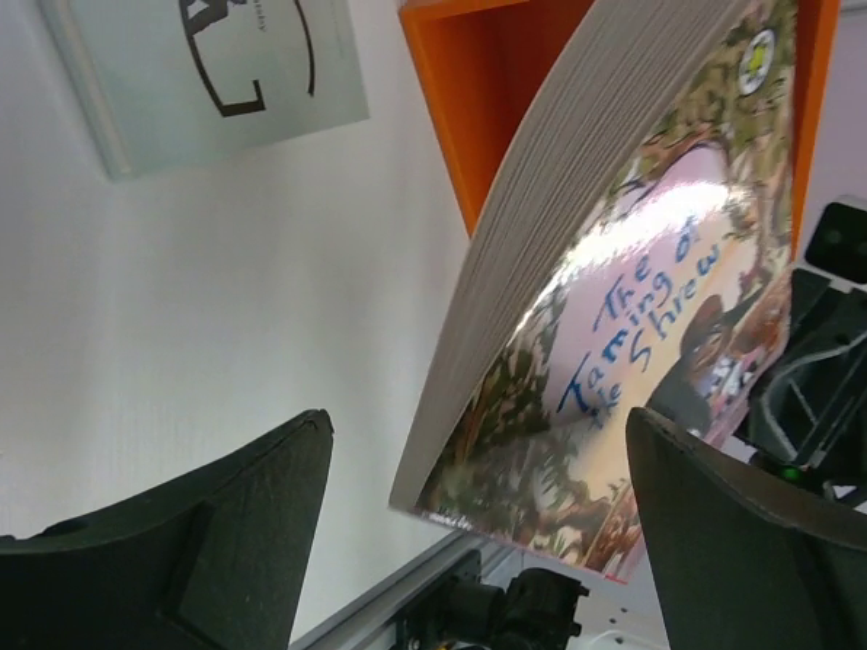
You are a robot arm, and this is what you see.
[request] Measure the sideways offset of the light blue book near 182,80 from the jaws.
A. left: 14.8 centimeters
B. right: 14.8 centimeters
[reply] A
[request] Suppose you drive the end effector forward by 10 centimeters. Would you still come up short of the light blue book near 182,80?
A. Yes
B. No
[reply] A
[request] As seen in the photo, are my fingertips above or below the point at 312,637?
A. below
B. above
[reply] B
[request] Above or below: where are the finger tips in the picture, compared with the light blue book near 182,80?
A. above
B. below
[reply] B
